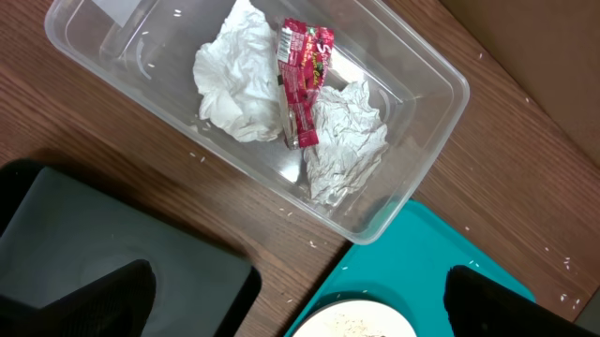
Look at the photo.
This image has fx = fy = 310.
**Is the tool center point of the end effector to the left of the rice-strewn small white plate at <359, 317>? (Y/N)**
Y

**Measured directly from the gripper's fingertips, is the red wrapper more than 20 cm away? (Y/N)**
Y

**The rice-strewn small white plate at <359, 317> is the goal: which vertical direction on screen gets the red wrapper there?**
down

